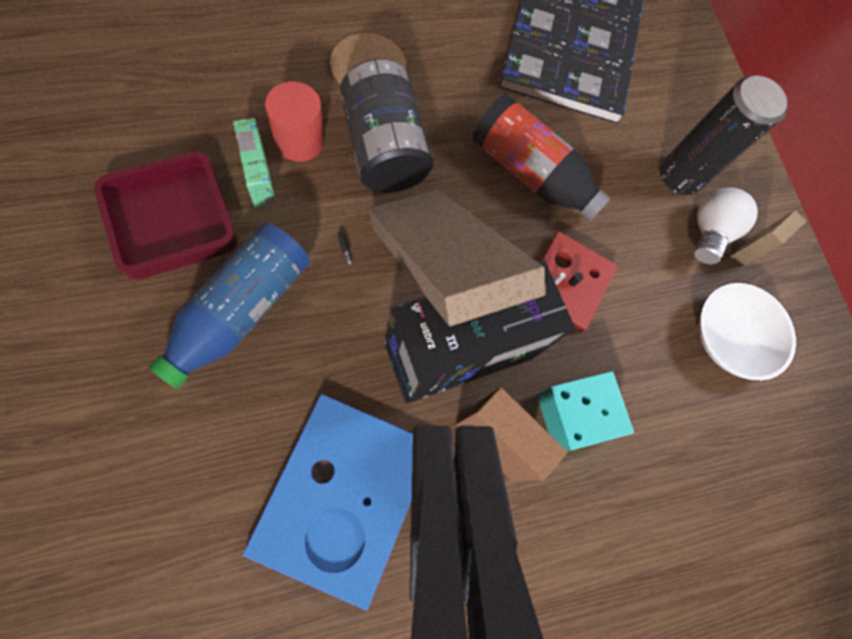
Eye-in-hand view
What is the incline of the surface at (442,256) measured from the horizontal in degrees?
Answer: 44
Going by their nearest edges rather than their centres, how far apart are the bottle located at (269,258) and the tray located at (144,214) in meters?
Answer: 0.019
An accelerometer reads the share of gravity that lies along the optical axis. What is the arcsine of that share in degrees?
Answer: 72
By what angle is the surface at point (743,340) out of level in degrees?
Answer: 0
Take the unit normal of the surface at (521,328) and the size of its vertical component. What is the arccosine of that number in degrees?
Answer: 0
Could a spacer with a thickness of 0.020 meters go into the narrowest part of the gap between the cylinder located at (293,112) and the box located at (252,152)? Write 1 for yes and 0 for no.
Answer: 0
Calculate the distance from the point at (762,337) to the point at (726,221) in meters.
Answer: 0.127
